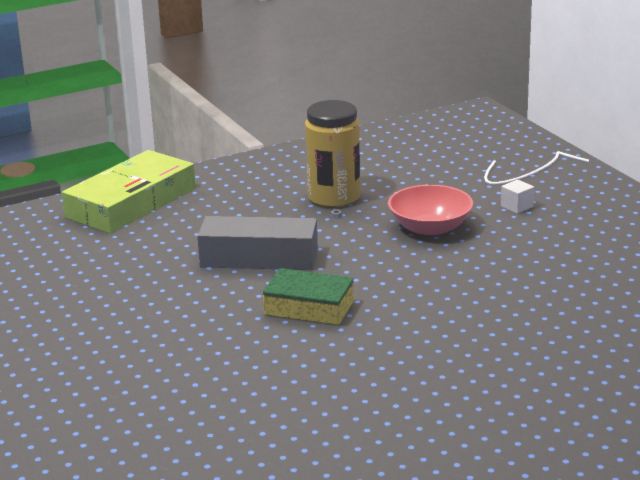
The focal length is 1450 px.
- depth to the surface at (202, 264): 1.9 metres
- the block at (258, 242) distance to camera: 1.8 metres
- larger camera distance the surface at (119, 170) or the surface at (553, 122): the surface at (553, 122)
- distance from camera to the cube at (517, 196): 2.0 metres
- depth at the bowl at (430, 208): 2.0 metres
